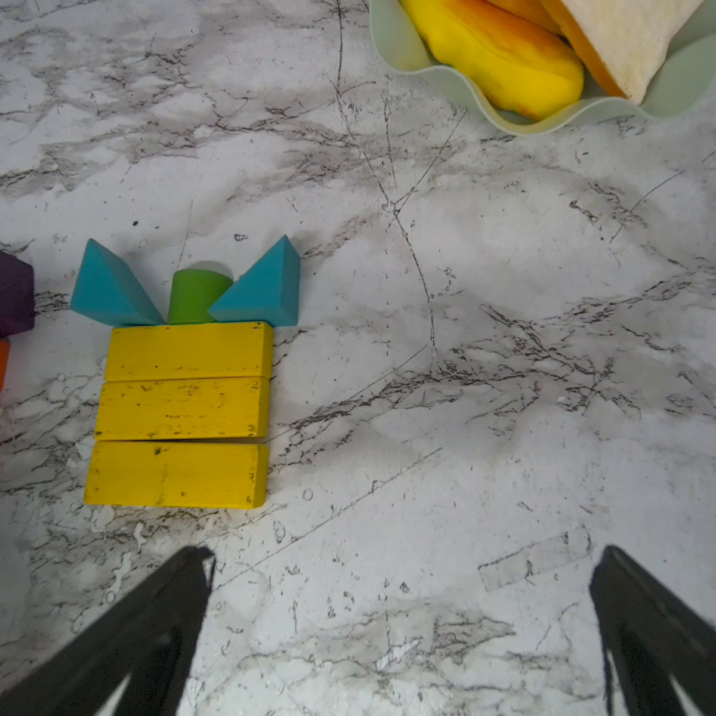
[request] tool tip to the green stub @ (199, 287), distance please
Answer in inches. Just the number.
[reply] 8.0
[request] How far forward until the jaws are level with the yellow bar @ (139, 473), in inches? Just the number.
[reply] 3.8
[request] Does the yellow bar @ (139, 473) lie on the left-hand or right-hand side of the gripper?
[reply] left
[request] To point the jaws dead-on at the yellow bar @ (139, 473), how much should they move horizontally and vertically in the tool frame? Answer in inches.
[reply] left: 5.5, then down: 2.4
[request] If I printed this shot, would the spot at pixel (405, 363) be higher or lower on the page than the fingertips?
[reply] higher
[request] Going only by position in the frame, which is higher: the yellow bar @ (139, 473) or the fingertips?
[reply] the yellow bar @ (139, 473)
